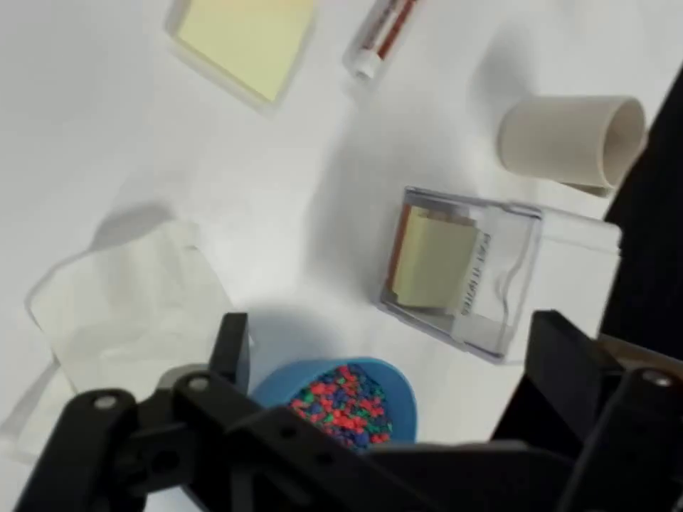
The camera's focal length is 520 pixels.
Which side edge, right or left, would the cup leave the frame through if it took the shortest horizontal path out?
right

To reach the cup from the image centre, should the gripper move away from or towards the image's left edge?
away from

